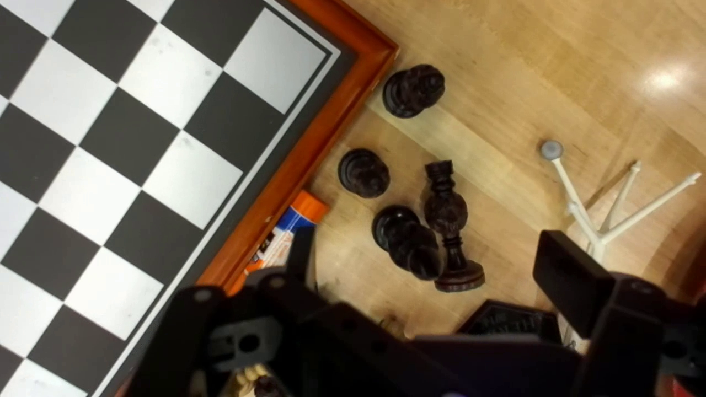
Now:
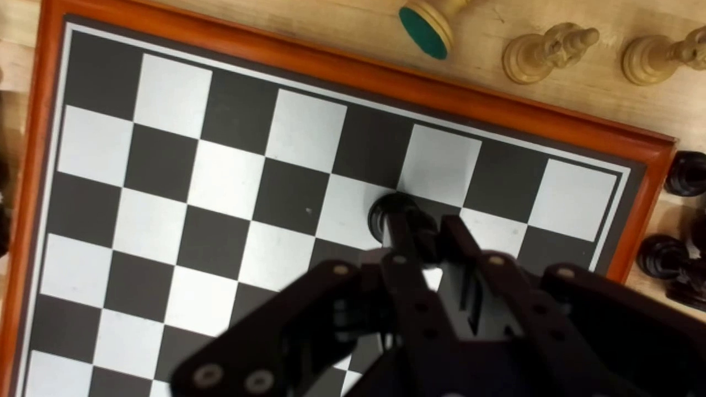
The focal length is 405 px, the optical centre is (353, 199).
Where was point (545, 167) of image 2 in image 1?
[258, 15]
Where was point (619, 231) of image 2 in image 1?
[312, 113]
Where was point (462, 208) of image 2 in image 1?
[158, 24]
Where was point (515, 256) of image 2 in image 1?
[200, 99]
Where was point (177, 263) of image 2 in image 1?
out of view
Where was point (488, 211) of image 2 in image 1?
[186, 38]
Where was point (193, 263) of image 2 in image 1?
out of view
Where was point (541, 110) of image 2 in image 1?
out of view
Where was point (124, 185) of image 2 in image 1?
out of view
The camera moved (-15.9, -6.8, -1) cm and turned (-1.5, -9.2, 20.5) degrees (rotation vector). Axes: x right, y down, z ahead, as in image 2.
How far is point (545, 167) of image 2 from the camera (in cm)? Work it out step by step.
Same point in image 1: (258, 15)
Lens distortion: small
Corrected for the turn = (258, 15) rotated by (1.5, 9.2, -20.5) degrees = (264, 42)
Shift in x = 264 − 545 = -281 px
Pixels from centre = 264 − 353 = -89 px
Depth = (focal length × move right − pixels from centre × move ahead) / shift = (405 × (-15.9) − (-89) × (-1)) / (-281) = (-6439.5 − 89) / (-281) = -6528.5 / (-281) = 23.2 cm
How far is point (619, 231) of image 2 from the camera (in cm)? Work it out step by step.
Same point in image 1: (312, 113)
Lens distortion: small
Corrected for the turn = (312, 113) rotated by (1.5, 9.2, -20.5) degrees = (346, 111)
Shift in x = 346 − 619 = -273 px
Pixels from centre = 346 − 353 = -7 px
Depth = (focal length × move right − pixels from centre × move ahead) / shift = (405 × (-15.9) − (-7) × (-1)) / (-273) = (-6439.5 − 7) / (-273) = -6446.5 / (-273) = 23.6 cm
